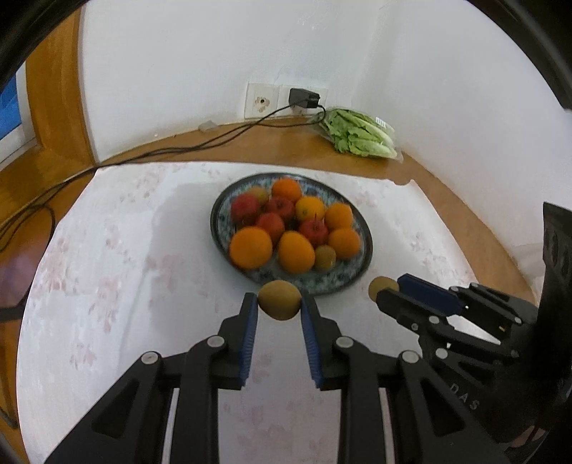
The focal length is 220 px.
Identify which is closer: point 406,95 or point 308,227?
point 308,227

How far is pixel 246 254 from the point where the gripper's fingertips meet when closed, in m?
0.054

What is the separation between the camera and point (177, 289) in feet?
0.567

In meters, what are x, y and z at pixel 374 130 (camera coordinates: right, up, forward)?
(0.219, 0.254, 0.411)

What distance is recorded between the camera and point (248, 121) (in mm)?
443

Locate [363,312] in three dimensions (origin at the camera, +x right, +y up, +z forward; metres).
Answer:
(0.083, -0.066, 0.192)

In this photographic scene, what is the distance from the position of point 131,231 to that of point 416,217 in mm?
405

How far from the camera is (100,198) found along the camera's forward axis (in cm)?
22.2

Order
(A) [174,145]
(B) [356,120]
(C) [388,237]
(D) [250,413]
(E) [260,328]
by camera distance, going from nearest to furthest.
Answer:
(D) [250,413], (E) [260,328], (C) [388,237], (A) [174,145], (B) [356,120]

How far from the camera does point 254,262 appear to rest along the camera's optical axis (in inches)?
6.91

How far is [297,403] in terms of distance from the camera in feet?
0.435

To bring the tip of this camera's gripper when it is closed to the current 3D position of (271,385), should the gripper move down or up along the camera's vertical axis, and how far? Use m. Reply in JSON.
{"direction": "down", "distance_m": 0.071}

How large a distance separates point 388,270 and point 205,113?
0.427 m

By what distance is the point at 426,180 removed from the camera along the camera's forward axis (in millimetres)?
456

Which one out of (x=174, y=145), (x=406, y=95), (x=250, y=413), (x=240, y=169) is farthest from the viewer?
(x=406, y=95)

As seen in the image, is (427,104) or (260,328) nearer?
(260,328)

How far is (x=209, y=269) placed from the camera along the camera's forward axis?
0.192 meters

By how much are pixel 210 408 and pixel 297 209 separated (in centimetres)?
19.8

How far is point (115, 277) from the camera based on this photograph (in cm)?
16.3

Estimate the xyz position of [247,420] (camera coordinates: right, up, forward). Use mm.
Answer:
(-21, -126, 118)

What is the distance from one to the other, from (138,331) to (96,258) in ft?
0.315

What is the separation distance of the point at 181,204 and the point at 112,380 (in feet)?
0.659

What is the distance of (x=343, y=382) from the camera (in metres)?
0.065

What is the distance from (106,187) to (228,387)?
31.2 cm

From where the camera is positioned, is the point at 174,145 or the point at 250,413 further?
the point at 174,145

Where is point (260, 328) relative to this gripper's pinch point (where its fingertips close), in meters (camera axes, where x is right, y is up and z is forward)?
(-0.013, -0.033, 0.037)

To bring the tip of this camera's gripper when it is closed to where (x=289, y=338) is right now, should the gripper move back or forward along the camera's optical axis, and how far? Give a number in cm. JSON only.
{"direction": "forward", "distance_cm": 3.6}
